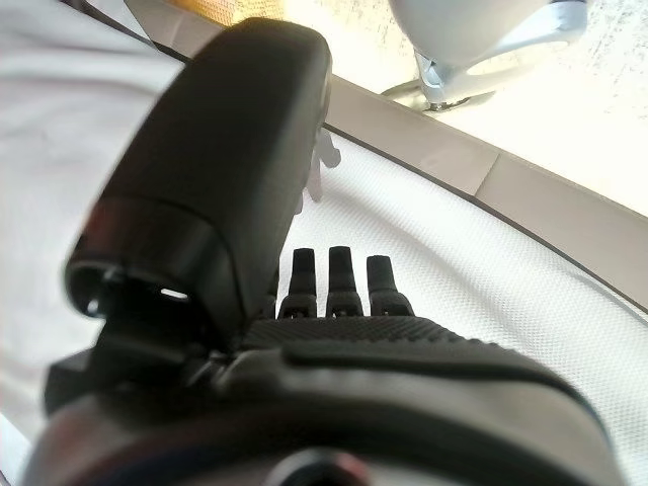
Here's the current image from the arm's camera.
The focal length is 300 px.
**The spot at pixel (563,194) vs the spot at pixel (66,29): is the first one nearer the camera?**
yes

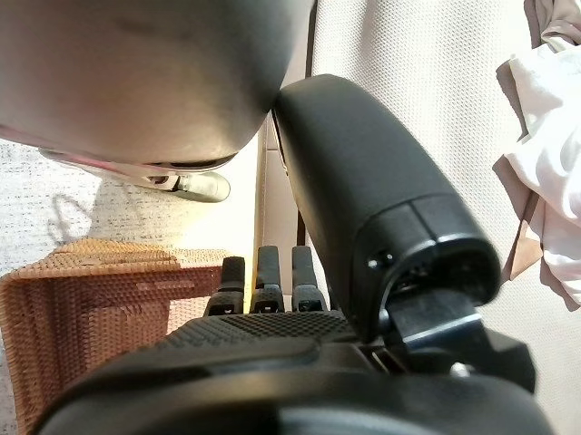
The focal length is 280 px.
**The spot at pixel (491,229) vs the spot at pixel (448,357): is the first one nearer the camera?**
no

